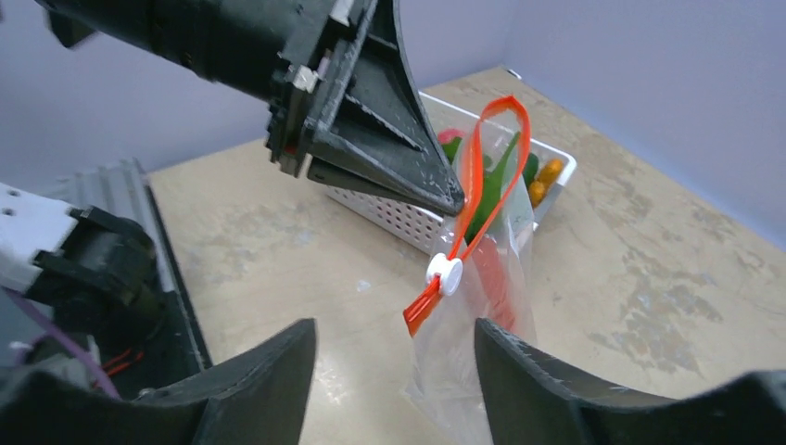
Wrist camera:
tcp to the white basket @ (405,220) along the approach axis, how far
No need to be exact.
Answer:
29 cm in the pointing direction.
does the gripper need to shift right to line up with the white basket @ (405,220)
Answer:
yes
